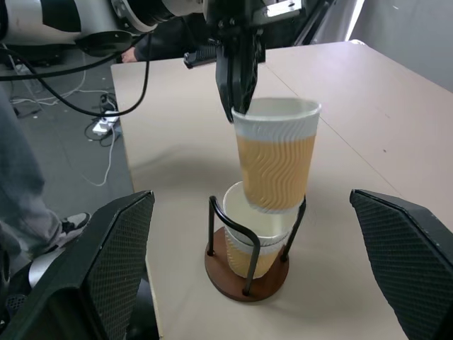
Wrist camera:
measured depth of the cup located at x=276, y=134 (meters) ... 0.197
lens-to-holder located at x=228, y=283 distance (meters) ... 0.318
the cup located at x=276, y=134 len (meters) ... 0.097
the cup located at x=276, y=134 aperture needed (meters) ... 0.055
